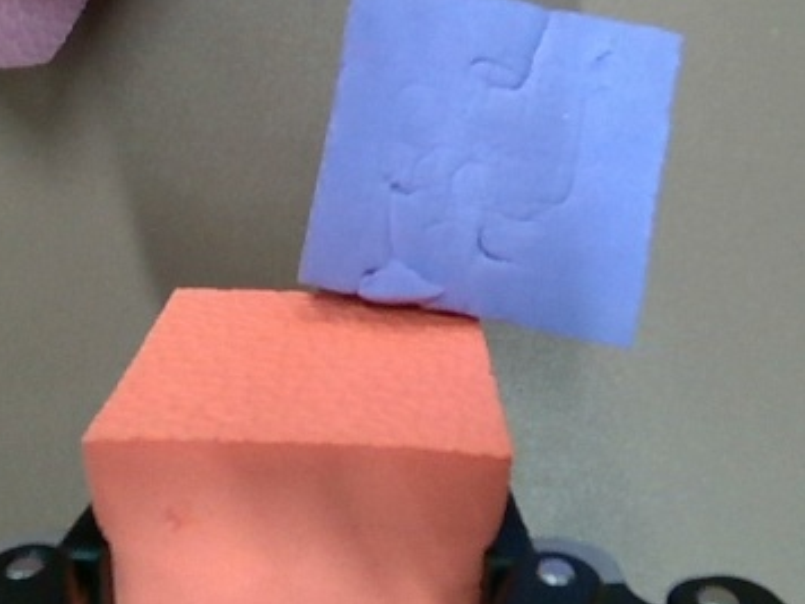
Prompt: What is the direct line distance between the orange block at (299,455) and the blue block at (489,177), in centimeters? Round it. Number only.
Response: 6

Prompt: Which of the orange block at (299,455) or the blue block at (489,177) is the shorter distance from the camera?
Response: orange block

Prompt: how wide would u say the blue block at (489,177) is
I need it in centimeters. Round it. Number only.
Response: 6

